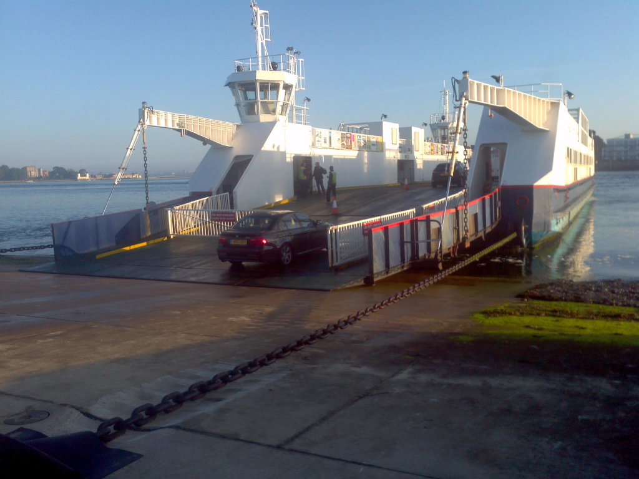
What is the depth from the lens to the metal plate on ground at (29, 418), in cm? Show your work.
Edge pixels: (3, 422), (49, 412)
Real span parallel to the image plane ≈ 38.6 cm
Apparent span = sqrt((49 - 3)^2 + (422 - 412)^2) = 47 px
Focal length ≈ 540 px
Depth = focal length * real span / apparent span = 540 * 38.6 / 47 = 443.5 cm
